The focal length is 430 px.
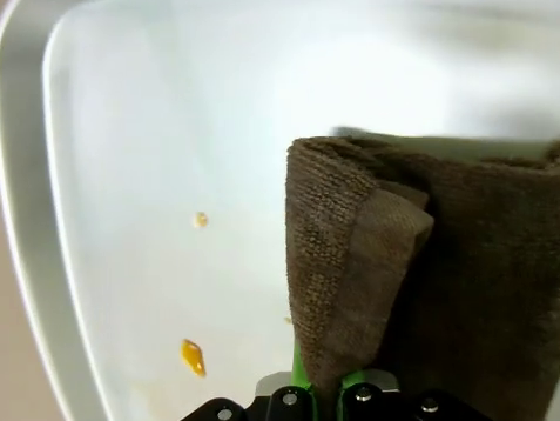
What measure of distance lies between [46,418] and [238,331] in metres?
0.269

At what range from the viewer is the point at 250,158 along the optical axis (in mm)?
159

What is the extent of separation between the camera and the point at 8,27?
16.0 cm

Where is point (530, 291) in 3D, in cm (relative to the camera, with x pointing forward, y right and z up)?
(11.0, 7.3, -2.3)

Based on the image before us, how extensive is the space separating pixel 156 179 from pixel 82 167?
4.6cm

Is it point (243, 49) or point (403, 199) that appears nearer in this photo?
point (403, 199)

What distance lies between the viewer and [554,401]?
0.135 meters

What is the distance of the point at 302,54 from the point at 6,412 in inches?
18.49

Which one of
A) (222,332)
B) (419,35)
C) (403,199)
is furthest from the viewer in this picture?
(222,332)

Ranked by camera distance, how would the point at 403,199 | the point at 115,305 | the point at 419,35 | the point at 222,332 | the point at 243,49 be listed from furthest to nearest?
the point at 115,305 > the point at 222,332 > the point at 243,49 > the point at 419,35 > the point at 403,199

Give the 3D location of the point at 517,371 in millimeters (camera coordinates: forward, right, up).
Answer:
(115, 75, -51)

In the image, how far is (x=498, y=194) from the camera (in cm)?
10.8

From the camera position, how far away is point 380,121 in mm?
138

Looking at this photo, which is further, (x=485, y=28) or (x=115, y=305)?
(x=115, y=305)

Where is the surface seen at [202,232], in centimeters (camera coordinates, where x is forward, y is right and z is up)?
(17.8, -3.2, -0.9)

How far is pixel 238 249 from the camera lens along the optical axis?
0.569ft

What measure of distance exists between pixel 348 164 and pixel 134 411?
0.216m

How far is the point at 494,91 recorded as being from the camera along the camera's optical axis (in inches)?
4.72

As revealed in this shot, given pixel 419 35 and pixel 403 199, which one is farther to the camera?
pixel 419 35

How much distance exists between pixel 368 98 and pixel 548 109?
0.060 m

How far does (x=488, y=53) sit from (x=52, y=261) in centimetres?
22.3

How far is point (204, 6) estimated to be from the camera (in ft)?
0.486

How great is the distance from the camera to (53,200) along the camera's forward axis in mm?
203
